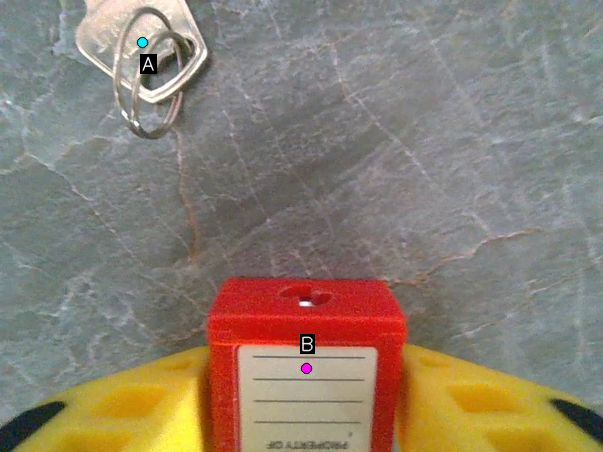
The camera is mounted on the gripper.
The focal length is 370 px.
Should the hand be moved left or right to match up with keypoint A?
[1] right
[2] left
2
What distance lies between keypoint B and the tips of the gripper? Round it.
0.02 m
